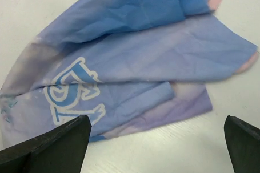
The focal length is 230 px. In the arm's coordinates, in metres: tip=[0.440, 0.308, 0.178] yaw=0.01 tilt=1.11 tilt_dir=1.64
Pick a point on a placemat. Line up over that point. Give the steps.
Placemat: at (135, 49)
Spot straight below the gripper: (172, 134)
Error right in the picture ≈ -0.053 m
Error up in the picture ≈ 0.125 m
Picture right, in the arm's axes = (cos(yaw), sin(yaw)) = (cos(0.01), sin(0.01)) = (1.000, 0.010)
Picture up, in the arm's axes = (-sin(yaw), cos(yaw)) = (-0.010, 1.000)
Move = error right × picture right + error up × picture up = -0.053 × (1.000, 0.010) + 0.125 × (-0.010, 1.000) = (-0.054, 0.124) m
New position = tip + move = (0.440, 0.308) + (-0.054, 0.124) = (0.386, 0.432) m
Length of the move = √((-0.054)² + 0.124²) = 0.135 m
Already lined up (within 0.02 m)? 0.135 ≥ 0.02, so no
